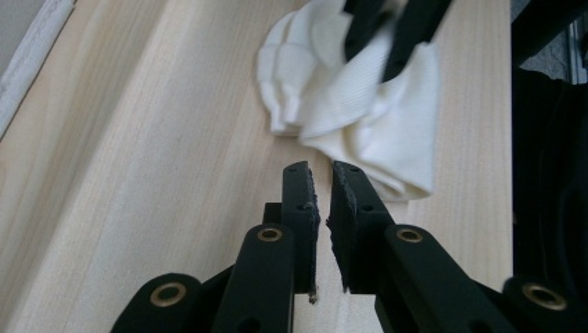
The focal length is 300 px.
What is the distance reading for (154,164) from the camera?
135 mm

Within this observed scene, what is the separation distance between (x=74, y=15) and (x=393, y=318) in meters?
0.19

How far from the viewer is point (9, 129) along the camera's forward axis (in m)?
0.13

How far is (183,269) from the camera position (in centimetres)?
12.6

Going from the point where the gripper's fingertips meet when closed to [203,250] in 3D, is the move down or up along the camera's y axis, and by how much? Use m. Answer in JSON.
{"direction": "down", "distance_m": 0.028}

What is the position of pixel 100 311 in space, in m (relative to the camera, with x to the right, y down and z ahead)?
(-0.076, 0.057, 0.118)

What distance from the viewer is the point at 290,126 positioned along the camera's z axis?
14.1 cm

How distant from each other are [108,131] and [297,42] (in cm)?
9.8

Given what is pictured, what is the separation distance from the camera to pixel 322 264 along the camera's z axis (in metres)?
0.13

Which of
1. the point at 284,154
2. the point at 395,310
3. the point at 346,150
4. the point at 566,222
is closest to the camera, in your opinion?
the point at 395,310

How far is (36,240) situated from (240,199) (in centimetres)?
8.3

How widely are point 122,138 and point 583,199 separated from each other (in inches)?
11.44

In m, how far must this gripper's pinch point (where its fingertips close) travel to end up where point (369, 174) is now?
0.02

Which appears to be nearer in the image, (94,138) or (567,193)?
(94,138)

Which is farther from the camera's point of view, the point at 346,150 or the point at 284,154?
the point at 284,154

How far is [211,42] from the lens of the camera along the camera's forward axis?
0.15 meters

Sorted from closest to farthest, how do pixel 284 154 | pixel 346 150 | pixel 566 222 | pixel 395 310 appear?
pixel 395 310, pixel 346 150, pixel 284 154, pixel 566 222

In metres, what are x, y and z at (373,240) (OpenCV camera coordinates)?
(0.019, 0.017, 0.071)

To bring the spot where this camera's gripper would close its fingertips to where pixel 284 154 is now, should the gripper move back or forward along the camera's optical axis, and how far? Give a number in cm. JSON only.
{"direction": "forward", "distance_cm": 3.1}

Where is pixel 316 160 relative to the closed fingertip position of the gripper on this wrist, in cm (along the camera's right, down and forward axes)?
(0.1, -1.1, 3.0)

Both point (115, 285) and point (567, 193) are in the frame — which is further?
point (567, 193)

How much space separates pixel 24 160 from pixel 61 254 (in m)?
0.04

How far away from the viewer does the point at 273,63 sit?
0.497 feet

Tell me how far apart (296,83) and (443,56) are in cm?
9.4

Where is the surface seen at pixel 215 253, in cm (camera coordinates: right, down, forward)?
(-3.4, 3.7, 12.9)

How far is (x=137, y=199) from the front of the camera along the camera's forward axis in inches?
5.13

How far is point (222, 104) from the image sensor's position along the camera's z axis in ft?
0.48
